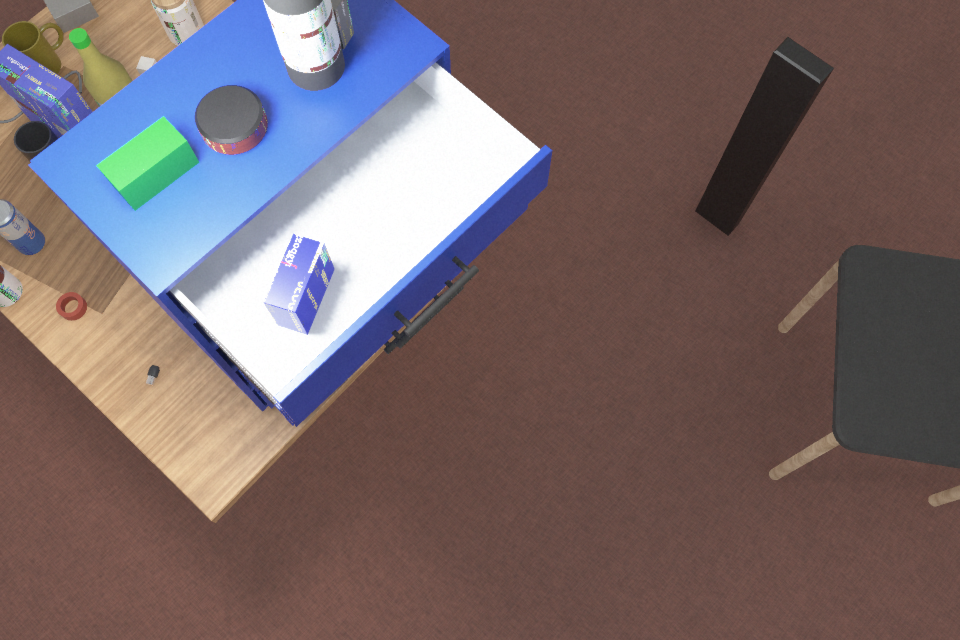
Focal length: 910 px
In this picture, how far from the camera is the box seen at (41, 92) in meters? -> 1.60
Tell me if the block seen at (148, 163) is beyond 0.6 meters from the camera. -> Yes.
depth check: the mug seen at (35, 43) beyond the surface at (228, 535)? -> No.
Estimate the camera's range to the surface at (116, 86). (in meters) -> 1.63
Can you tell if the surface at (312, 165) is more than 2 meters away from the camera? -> No.
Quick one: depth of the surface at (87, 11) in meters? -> 1.88
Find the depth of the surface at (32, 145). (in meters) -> 1.75
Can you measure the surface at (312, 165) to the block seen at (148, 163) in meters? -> 0.20
